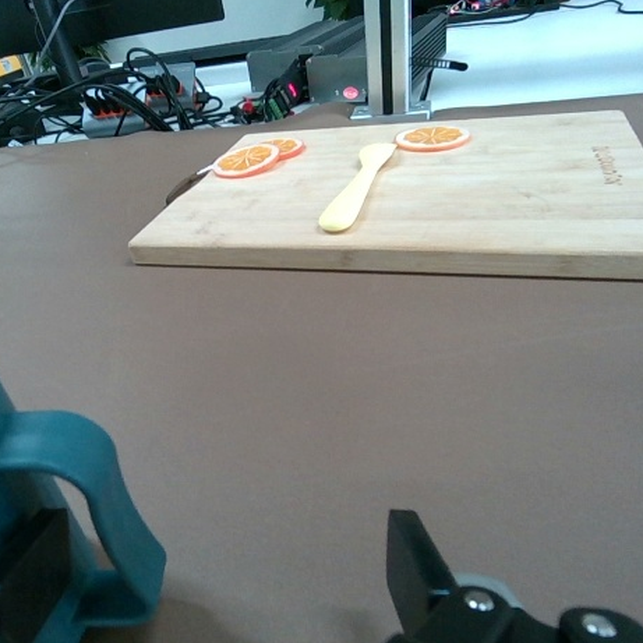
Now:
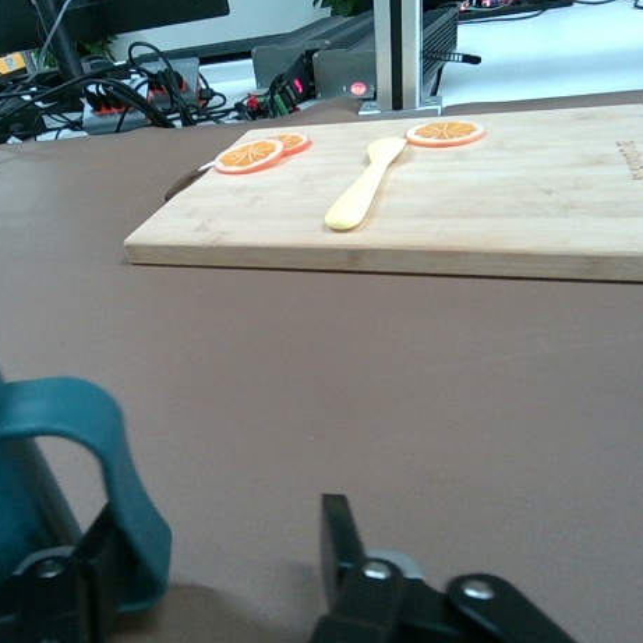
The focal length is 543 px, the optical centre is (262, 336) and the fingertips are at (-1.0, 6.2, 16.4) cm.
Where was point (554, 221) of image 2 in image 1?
[532, 222]
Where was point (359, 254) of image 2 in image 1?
[351, 254]
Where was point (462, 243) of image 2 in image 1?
[446, 244]
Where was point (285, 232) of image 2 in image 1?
[281, 234]
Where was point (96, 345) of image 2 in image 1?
[104, 342]
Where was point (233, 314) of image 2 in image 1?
[234, 312]
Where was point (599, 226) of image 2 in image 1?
[572, 227]
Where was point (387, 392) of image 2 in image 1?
[379, 385]
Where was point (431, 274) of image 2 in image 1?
[419, 272]
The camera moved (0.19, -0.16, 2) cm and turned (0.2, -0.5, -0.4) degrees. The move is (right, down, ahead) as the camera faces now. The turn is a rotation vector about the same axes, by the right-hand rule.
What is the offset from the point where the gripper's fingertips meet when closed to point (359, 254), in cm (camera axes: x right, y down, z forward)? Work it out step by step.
Same point in image 1: (351, 254)
Lens distortion: small
With the camera's turn undone = (351, 254) rotated by (-0.2, 0.5, 0.4) degrees = (356, 256)
Shift in x = 356 - 359 = -3 px, too small to triangulate
Estimated depth ≈ 29.9 cm
Right of the camera = (x - centre x) · depth / focal length = (359 - 262) · 29.9 / 543 = 5.3 cm
Down from the camera = (y - centre y) · depth / focal length = (254 - 336) · 29.9 / 543 = -4.5 cm
From the fingertips = (right, down, depth) - fingertips = (5.3, -4.5, 29.9) - (-1.0, 6.2, 16.4) = (6.3, -10.7, 13.5) cm
If I closed now, would that point be between the fingertips? no
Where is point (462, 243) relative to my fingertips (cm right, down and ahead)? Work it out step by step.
Same point in image 1: (446, 244)
Lens distortion: small
With the camera's turn undone = (446, 244) rotated by (-0.2, 0.5, 0.4) degrees = (452, 247)
Shift in x = 452 - 462 = -10 px
Pixels from centre = 452 - 262 = 190 px
Depth = (focal length · move right - pixels from centre · move ahead) / shift = (543 · 0.19 - 190 · 2) / (-10) = (103.17 - 380) / (-10) = -276.83 / (-10) = 27.7 cm
Right of the camera = (x - centre x) · depth / focal length = (462 - 262) · 27.7 / 543 = 10.2 cm
Down from the camera = (y - centre y) · depth / focal length = (243 - 336) · 27.7 / 543 = -4.7 cm
From the fingertips = (right, down, depth) - fingertips = (10.2, -4.7, 27.7) - (-1.0, 6.2, 16.4) = (11.2, -10.9, 11.3) cm
If I closed now, would that point be between the fingertips? no
